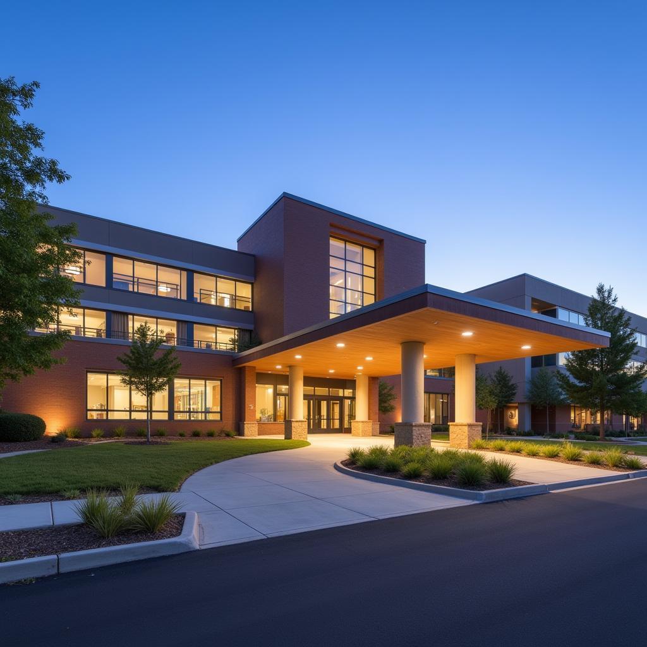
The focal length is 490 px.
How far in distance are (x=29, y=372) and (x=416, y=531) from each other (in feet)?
28.8

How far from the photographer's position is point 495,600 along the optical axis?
4926 mm

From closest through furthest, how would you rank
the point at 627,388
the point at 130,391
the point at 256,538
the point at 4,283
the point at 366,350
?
the point at 256,538 < the point at 4,283 < the point at 366,350 < the point at 130,391 < the point at 627,388

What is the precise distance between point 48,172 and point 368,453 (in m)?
11.4

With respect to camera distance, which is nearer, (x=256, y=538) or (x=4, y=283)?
(x=256, y=538)

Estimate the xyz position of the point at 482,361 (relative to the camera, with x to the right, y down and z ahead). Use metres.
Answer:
(8.99, 2.16, 27.66)

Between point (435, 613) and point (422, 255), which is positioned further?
point (422, 255)

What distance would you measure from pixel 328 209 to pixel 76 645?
34.1 metres

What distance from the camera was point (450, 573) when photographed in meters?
5.71

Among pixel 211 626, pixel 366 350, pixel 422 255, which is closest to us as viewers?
pixel 211 626

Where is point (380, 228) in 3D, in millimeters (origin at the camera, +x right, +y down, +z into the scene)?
(4610, -7667, 39406)

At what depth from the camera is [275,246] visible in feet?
114

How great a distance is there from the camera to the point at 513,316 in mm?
16875

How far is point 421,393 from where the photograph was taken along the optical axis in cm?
2022

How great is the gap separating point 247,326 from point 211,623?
106ft

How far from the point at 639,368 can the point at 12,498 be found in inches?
1550

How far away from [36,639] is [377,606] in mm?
3022

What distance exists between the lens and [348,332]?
18.7 m

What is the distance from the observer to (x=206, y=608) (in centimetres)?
473

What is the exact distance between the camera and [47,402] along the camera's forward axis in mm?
25812

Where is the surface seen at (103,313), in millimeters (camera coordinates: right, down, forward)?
(-13691, -648, 30391)

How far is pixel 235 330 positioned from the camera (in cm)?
3606

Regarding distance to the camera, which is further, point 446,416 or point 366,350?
point 446,416
